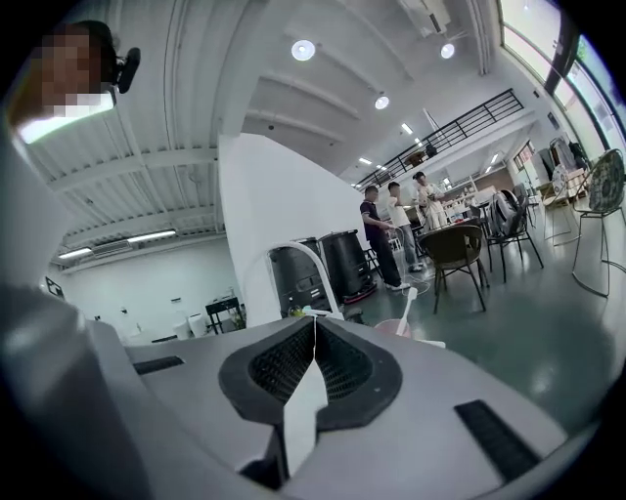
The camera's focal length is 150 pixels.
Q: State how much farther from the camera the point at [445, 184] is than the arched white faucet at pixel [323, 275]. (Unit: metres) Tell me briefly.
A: About 3.27 m further away.
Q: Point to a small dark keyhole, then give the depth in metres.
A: I don't see any small dark keyhole in this image.
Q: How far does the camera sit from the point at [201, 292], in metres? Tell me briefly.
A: I'd estimate 3.41 m.
